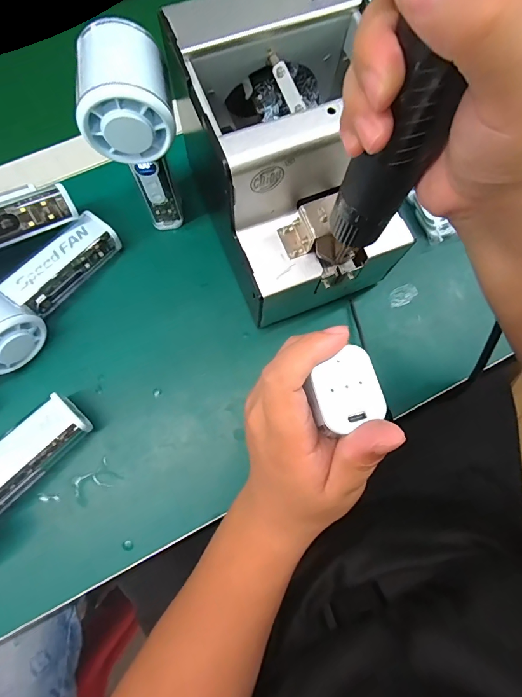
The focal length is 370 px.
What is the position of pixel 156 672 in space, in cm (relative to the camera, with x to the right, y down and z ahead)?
(-6.2, 19.1, 21.8)

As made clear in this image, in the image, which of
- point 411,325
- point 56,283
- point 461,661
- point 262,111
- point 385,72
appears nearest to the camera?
point 385,72

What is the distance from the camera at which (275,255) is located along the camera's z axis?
266mm

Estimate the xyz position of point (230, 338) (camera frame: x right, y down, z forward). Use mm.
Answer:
(-28, -9, 336)

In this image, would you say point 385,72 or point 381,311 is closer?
point 385,72

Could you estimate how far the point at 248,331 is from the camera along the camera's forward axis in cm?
33.6

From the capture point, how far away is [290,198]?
0.27 m

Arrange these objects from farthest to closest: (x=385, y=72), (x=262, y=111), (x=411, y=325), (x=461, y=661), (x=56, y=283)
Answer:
1. (x=411, y=325)
2. (x=56, y=283)
3. (x=262, y=111)
4. (x=461, y=661)
5. (x=385, y=72)

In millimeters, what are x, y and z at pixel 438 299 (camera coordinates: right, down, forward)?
(163, -45, 339)

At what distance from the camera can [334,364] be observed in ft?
0.58

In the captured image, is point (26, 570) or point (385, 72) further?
point (26, 570)

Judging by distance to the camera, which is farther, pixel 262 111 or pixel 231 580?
pixel 262 111

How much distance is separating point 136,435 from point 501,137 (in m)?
0.30

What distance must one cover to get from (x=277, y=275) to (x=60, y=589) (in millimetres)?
302

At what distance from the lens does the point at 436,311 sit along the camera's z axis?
0.34 m

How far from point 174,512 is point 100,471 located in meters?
0.07

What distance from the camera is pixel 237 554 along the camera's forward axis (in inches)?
8.77

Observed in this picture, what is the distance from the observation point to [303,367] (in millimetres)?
165

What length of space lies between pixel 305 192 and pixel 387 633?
0.30m

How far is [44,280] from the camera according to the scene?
0.30 meters

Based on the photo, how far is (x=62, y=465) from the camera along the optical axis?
0.30m

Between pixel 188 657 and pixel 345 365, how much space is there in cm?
19.4

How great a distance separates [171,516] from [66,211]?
264mm
